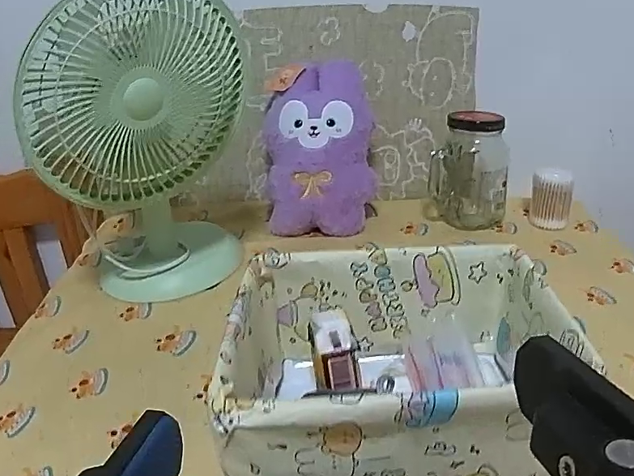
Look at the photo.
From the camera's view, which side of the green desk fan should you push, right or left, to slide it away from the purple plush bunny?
right

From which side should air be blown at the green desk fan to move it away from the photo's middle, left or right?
right

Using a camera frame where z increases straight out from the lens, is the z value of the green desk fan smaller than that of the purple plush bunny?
yes

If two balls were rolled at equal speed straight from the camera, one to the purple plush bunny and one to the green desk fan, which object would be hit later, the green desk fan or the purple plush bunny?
the purple plush bunny

